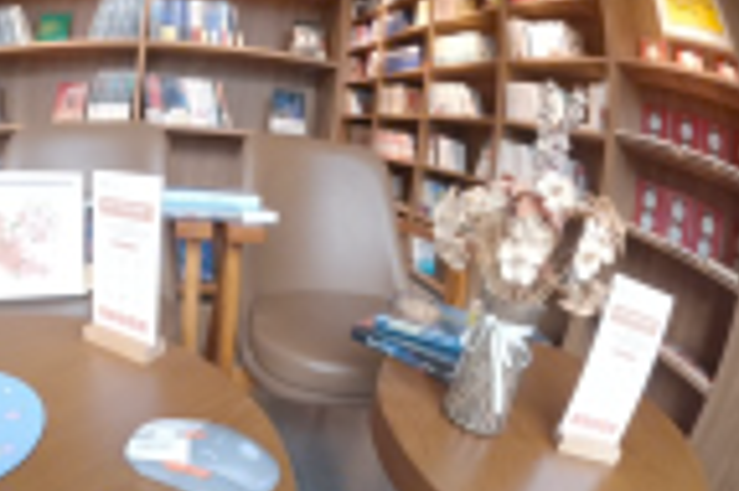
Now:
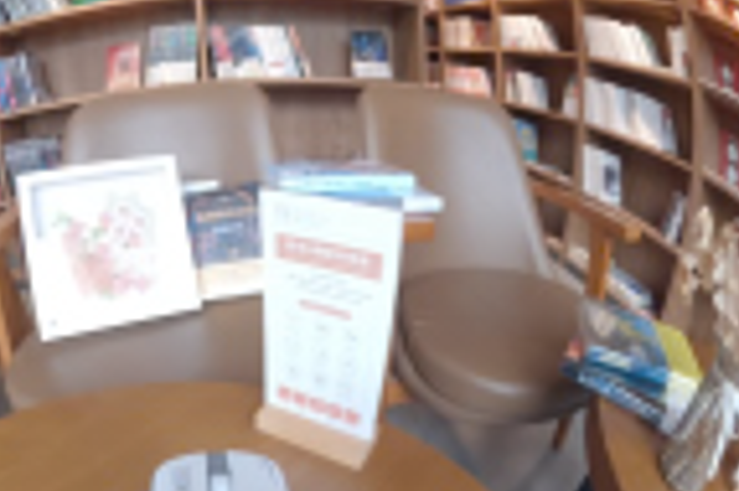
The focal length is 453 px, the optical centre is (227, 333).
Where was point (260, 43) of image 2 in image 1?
[188, 94]
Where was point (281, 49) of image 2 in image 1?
[206, 101]
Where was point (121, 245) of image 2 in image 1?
[31, 238]
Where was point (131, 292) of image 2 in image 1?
[34, 275]
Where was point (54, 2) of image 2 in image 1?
[21, 35]
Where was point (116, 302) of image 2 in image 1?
[20, 281]
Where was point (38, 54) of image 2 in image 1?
[0, 81]
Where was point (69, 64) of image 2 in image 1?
[24, 94]
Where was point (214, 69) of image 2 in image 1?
[144, 114]
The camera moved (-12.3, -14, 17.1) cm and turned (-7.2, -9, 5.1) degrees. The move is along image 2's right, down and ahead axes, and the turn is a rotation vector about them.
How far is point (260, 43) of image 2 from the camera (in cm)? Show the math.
Match in image 1: (188, 94)
Lens distortion: too large to triangulate
Depth ~ 143.7 cm
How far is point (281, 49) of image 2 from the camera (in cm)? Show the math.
Match in image 1: (206, 101)
Lens distortion: too large to triangulate
Depth ~ 145.0 cm
